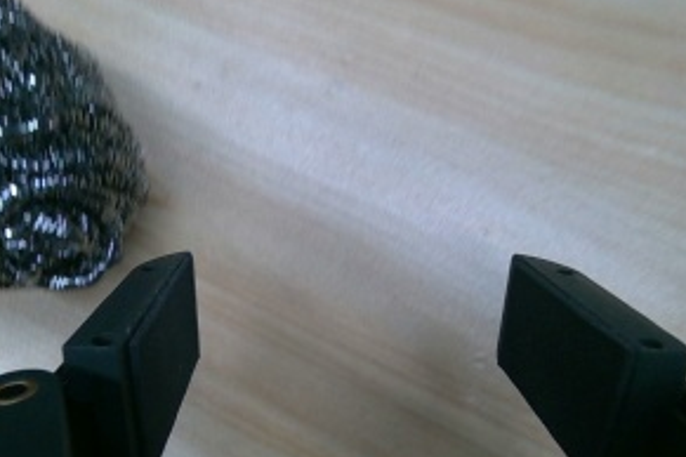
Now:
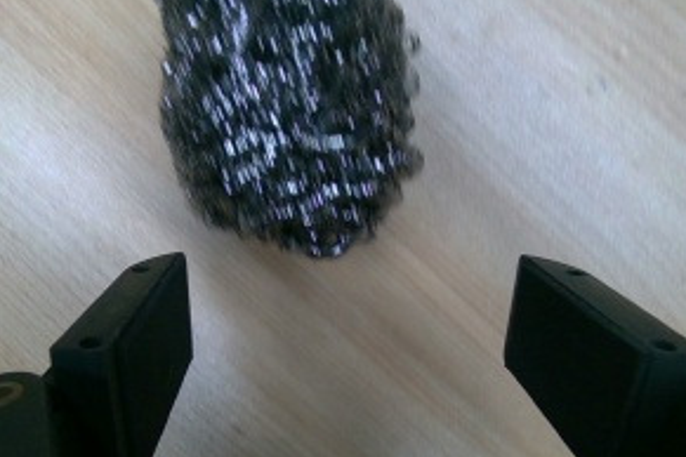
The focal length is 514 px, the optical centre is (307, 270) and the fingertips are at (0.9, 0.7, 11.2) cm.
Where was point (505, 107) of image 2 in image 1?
[257, 127]
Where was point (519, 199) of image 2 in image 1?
[295, 201]
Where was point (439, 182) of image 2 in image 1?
[213, 208]
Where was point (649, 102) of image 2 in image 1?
[386, 89]
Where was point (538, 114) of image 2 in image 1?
[289, 125]
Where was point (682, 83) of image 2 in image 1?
[409, 68]
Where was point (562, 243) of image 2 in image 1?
[352, 232]
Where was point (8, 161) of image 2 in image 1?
out of view
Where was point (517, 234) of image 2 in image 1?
[304, 234]
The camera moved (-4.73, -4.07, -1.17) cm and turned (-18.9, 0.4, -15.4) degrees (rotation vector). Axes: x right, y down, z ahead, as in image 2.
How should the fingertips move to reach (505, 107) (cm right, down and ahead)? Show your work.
In image 1: (257, 127)
Lens distortion: small
Without the rotation = (257, 127) rotated by (18.9, -0.4, 15.4) degrees = (317, -91)
Disparity in y = -91 - 107 = -198 px
Pixels from centre = -91 - 270 = -361 px
Depth = (focal length × move down - pixels from centre × move ahead) / disparity = (514 × (-4.07) - (-361) × (-1.17)) / (-198) = (-2091.98 - 422.37) / (-198) = -2514.35 / (-198) = 12.7 cm
Right of the camera = (x - centre x) × depth / focal length = (505 - 307) × 12.7 / 514 = 4.9 cm
Down from the camera = (y - centre y) × depth / focal length = (107 - 270) × 12.7 / 514 = -4.0 cm
From the fingertips = (right, down, depth) - fingertips = (4.9, -4.0, 12.7) - (0.9, 0.7, 11.2) = (4.0, -4.7, 1.5) cm
Between the fingers? no
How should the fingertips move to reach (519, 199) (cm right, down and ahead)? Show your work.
In image 1: (295, 201)
Lens distortion: small
Without the rotation = (295, 201) rotated by (18.9, -0.4, 15.4) degrees = (335, 14)
Disparity in y = 14 - 199 = -185 px
Pixels from centre = 14 - 270 = -256 px
Depth = (focal length × move down - pixels from centre × move ahead) / disparity = (514 × (-4.07) - (-256) × (-1.17)) / (-185) = (-2091.98 - 299.52) / (-185) = -2391.5 / (-185) = 12.9 cm
Right of the camera = (x - centre x) × depth / focal length = (519 - 307) × 12.9 / 514 = 5.3 cm
Down from the camera = (y - centre y) × depth / focal length = (199 - 270) × 12.9 / 514 = -1.8 cm
From the fingertips = (right, down, depth) - fingertips = (5.3, -1.8, 12.9) - (0.9, 0.7, 11.2) = (4.4, -2.5, 1.7) cm
Between the fingers? no
